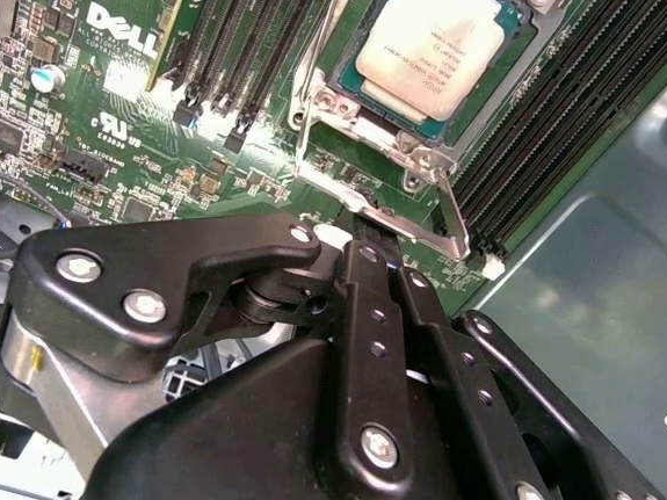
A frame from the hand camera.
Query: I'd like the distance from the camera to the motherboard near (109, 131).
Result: 0.187 m
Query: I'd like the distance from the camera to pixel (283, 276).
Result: 0.110 m
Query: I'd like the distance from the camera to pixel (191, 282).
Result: 0.084 m
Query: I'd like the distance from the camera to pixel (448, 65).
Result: 0.169 m
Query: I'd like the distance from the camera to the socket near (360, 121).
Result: 0.181 m
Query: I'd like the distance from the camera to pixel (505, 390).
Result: 0.109 m
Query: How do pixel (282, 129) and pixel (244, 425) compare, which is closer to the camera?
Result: pixel (244, 425)
